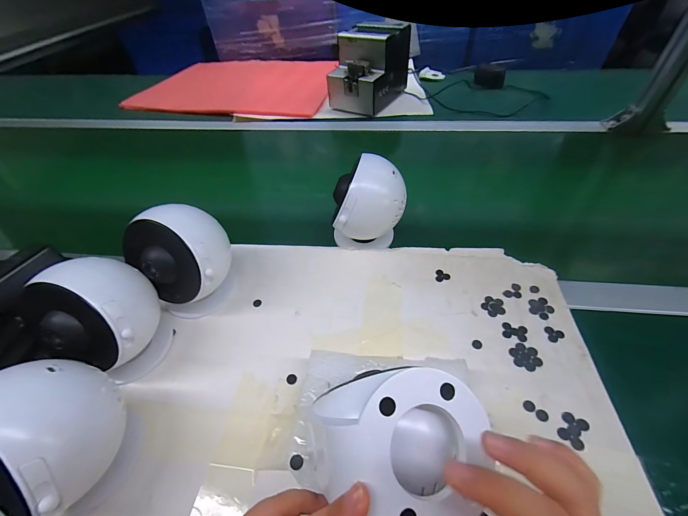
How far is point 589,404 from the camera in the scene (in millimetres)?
289

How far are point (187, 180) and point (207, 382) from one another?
4.308ft

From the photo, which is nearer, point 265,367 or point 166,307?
point 265,367

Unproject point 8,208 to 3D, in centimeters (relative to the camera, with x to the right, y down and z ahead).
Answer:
(-117.0, -17.2, 108.2)

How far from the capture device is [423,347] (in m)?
0.337

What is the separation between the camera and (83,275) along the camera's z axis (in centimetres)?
27.1

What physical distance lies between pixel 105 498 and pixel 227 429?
0.104 meters

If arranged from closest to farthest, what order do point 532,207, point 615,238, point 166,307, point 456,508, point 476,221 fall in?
point 456,508 → point 166,307 → point 532,207 → point 476,221 → point 615,238

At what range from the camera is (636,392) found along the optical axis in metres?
0.415

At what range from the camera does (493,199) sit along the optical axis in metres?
1.111

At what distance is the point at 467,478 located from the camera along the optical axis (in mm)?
140

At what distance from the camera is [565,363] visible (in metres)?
0.316

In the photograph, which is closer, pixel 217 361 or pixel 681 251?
pixel 217 361

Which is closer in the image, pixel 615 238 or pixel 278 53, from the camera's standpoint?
pixel 278 53

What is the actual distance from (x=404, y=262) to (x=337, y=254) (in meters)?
0.089

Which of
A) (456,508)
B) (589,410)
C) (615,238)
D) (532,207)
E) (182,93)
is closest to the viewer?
(456,508)

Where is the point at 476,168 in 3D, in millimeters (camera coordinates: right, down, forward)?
(479, -322, 1123)

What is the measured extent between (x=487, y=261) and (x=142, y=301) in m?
0.399

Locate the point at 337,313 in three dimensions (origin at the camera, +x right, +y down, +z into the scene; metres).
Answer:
(-0.008, 0.065, 0.369)

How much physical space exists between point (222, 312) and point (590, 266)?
195.5 centimetres

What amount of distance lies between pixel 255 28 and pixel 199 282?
101.9 cm

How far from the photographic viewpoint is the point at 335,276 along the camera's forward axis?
398 millimetres

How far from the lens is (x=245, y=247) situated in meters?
0.437
